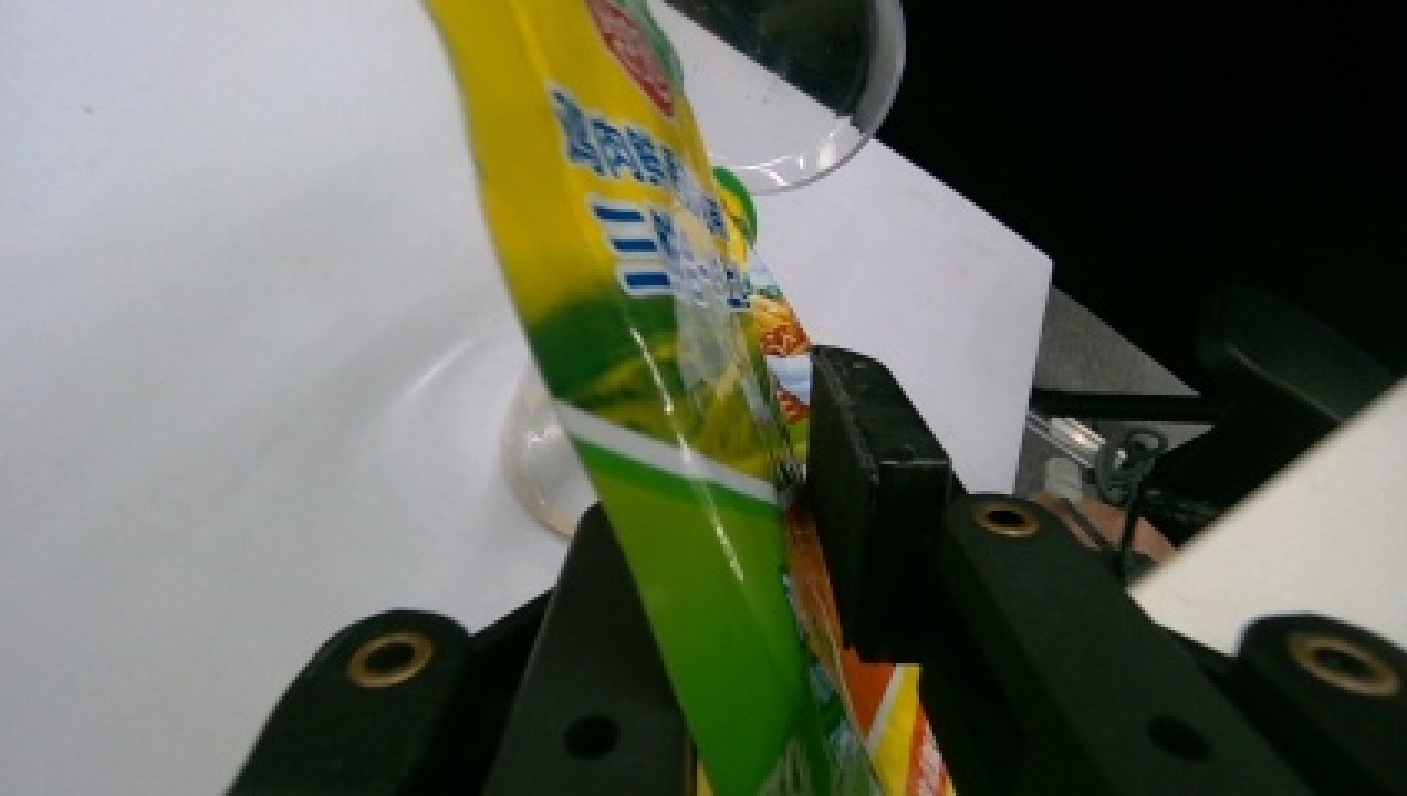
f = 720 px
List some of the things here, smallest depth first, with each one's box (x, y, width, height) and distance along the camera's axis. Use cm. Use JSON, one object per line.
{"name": "clear plastic cup", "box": [650, 0, 256, 196], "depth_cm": 22.2}
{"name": "black office chair", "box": [1032, 285, 365, 259], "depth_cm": 35.9}

